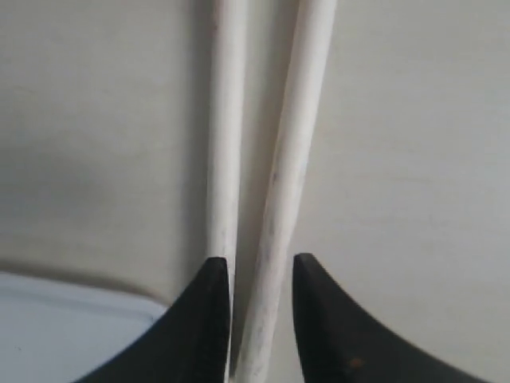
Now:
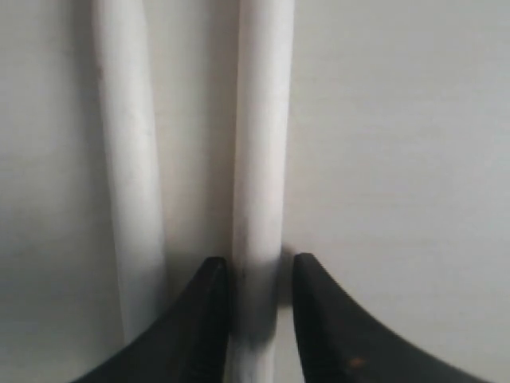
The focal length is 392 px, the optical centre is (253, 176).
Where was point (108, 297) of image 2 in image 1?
[195, 196]
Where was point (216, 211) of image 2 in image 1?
[278, 142]
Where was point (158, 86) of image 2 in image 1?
[250, 48]
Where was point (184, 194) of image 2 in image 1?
[258, 127]
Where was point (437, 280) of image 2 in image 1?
[433, 211]
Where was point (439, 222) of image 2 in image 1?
[439, 167]
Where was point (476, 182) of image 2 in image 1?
[470, 140]
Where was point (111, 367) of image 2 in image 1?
on the gripper
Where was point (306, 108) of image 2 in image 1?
[352, 74]
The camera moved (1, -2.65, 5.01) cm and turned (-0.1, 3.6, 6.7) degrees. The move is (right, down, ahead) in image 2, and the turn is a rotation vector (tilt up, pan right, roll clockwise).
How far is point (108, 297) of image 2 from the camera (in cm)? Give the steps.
Same point in image 1: (195, 196)
Lens distortion: small
Without the rotation = (195, 196) rotated by (0.1, -3.6, -6.7) degrees = (172, 204)
Shift in y = 204 − 297 = -93 px
Pixels from centre = 204 − 176 = 28 px
Depth = (focal length × move down − pixels from centre × move ahead) / shift = (392 × (-2.65) − 28 × 5.01) / (-93) = (-1038.8 − 140.28) / (-93) = -1179.08 / (-93) = 12.7 cm
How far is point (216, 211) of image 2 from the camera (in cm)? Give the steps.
Same point in image 1: (278, 142)
Lens distortion: small
Without the rotation = (278, 142) rotated by (0.1, -3.6, -6.7) degrees = (249, 140)
Shift in y = 140 − 211 = -71 px
Pixels from centre = 140 − 176 = -36 px
Depth = (focal length × move down − pixels from centre × move ahead) / shift = (392 × (-2.65) − (-36) × 5.01) / (-71) = (-1038.8 − (-180.36)) / (-71) = -858.44 / (-71) = 12.1 cm
